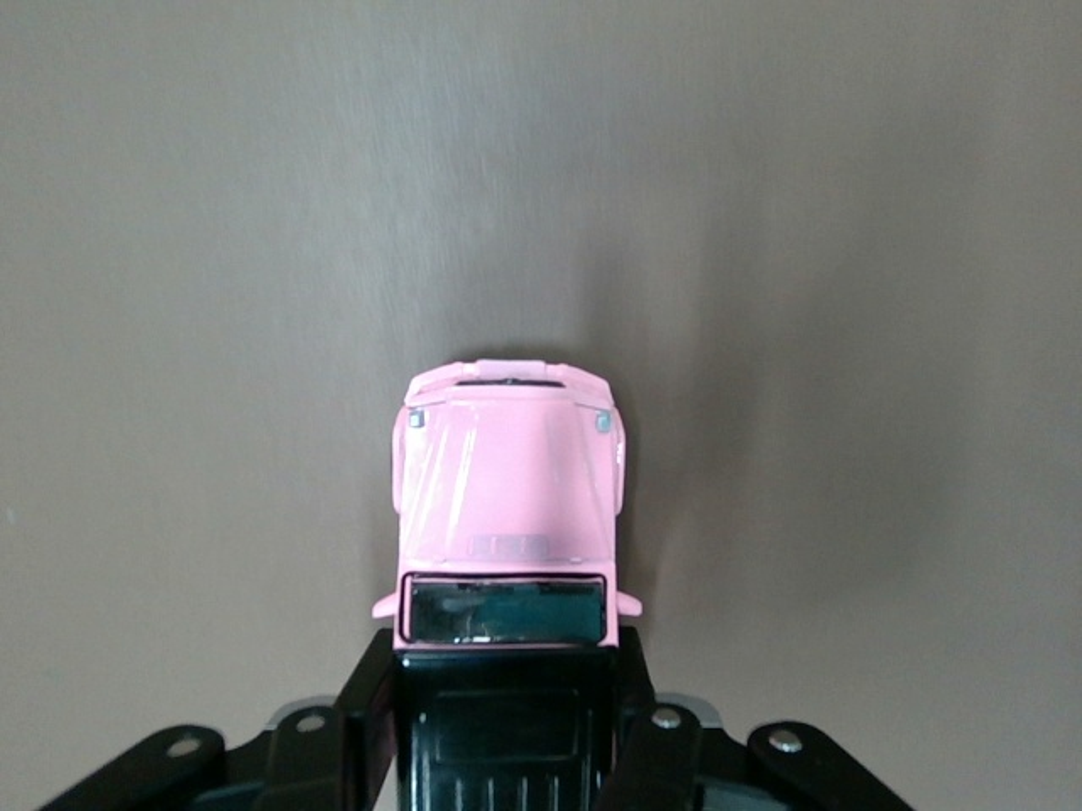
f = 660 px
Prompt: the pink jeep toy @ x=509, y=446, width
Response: 1.9 inches.

